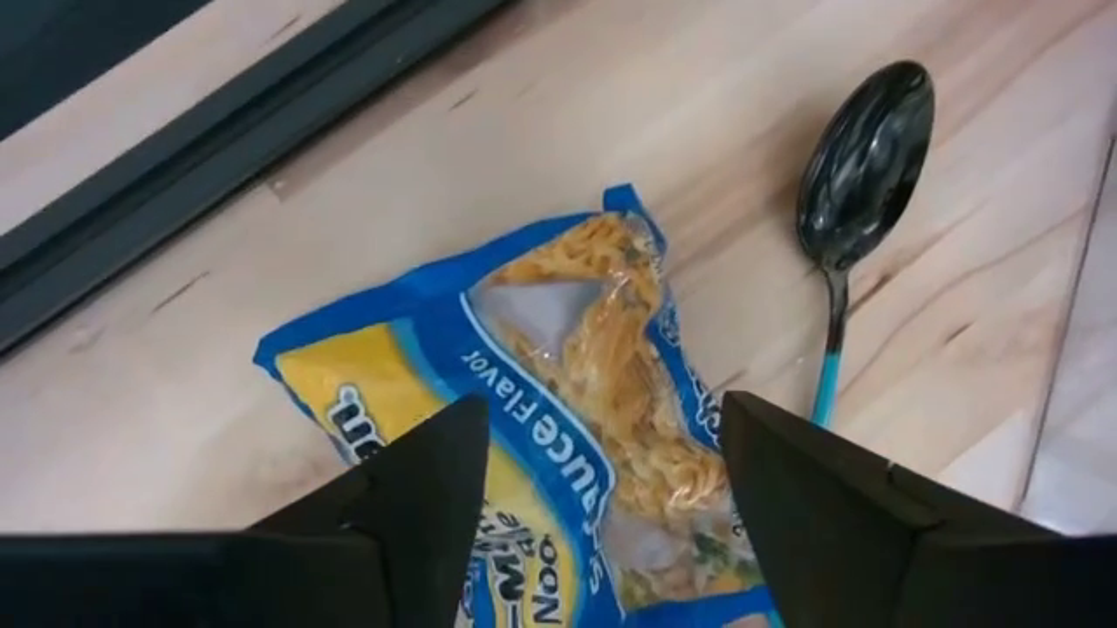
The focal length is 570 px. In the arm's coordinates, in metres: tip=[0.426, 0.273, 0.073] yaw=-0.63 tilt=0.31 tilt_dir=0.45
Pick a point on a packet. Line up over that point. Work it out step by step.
Packet: at (576, 393)
Where the gripper would land: (588, 390)
Gap right in the picture ≈ -0.003 m
Gap up in the picture ≈ -0.001 m
Picture right, in the arm's axes = (cos(yaw), sin(yaw)) = (cos(-0.63), sin(-0.63)) = (0.808, -0.589)
Picture up, in the arm's axes = (-sin(yaw), cos(yaw)) = (0.589, 0.808)
Move = gap right * picture right + gap up * picture up = -0.003 * (0.808, -0.589) + (-0.001) * (0.589, 0.808) = (-0.003, 0.001) m
Target = tip + move = (0.426, 0.273) + (-0.003, 0.001) = (0.423, 0.274) m
Length of the move = sqrt((-0.003)^2 + 0.001^2) = 0.003 m
Lined up before moving (within 0.02 m)? 0.003 < 0.02, so yes
